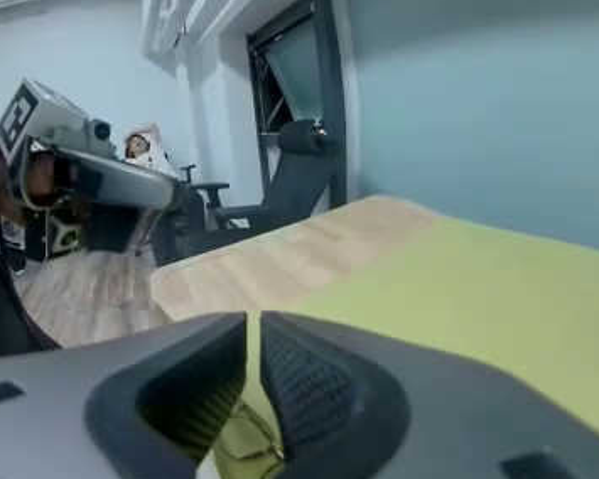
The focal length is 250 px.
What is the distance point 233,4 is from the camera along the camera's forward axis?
118.1 cm

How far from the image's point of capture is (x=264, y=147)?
6.680 ft

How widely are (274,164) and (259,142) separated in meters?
0.230

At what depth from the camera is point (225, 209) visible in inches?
33.26

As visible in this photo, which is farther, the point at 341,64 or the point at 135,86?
the point at 135,86

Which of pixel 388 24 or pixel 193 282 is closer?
pixel 193 282

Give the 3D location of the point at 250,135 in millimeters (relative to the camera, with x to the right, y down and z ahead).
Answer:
(-387, -846, 1933)

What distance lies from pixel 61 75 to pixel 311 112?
2.479 meters

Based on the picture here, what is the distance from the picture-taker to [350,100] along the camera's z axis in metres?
1.223

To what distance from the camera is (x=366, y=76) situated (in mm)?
1106

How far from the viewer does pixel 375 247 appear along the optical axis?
0.588 metres

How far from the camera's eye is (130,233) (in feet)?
0.615

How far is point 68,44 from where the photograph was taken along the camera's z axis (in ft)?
4.456

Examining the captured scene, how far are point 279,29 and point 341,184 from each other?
1.125 meters

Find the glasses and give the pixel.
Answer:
(247, 441)

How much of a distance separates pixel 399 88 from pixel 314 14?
630 millimetres

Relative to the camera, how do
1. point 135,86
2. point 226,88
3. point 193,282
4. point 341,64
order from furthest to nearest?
1. point 135,86
2. point 226,88
3. point 341,64
4. point 193,282

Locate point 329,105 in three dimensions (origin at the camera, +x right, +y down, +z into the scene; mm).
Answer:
(182, -699, 1236)
